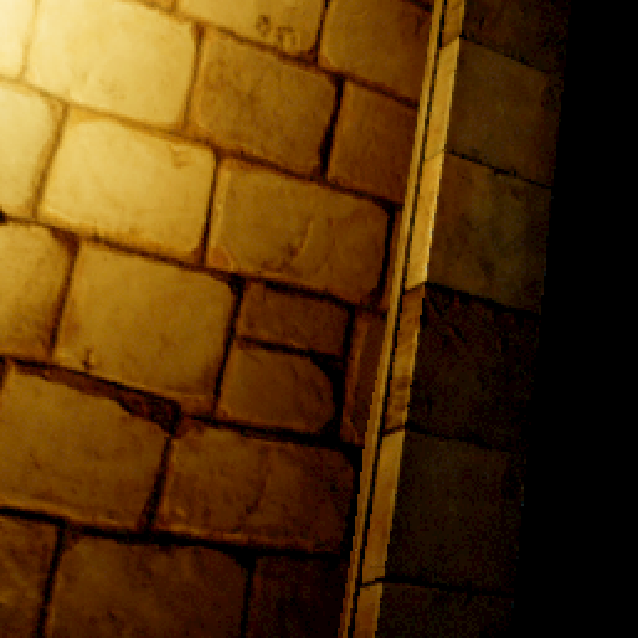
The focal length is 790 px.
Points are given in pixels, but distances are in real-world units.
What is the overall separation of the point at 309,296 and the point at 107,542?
2.38ft

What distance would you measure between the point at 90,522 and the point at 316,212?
900 millimetres

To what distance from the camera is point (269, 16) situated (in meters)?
2.03

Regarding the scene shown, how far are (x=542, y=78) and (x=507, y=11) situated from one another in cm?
21

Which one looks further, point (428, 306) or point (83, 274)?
point (428, 306)

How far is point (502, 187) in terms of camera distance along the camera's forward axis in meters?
2.12

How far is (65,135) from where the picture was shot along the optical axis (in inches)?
70.4

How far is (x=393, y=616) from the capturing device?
1834 millimetres

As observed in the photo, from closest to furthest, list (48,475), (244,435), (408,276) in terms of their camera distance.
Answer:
(48,475) < (244,435) < (408,276)

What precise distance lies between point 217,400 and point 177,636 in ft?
1.68

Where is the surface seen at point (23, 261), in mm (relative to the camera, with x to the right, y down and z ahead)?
(-636, -126, 1719)

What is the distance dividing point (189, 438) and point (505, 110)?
1215mm

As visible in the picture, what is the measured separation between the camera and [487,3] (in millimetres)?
2187

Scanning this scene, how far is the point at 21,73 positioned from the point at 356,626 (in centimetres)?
147

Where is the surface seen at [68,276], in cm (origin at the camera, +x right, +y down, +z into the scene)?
(-55, -10, 175)

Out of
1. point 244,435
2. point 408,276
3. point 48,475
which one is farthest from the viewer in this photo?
point 408,276

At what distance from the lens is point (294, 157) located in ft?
6.57

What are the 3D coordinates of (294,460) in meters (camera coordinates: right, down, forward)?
(-0.06, 0.33, 1.90)

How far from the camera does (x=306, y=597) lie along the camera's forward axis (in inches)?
73.4

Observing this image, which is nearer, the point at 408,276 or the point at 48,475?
the point at 48,475

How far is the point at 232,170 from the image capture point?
1.93 metres

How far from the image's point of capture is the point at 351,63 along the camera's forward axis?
2102mm
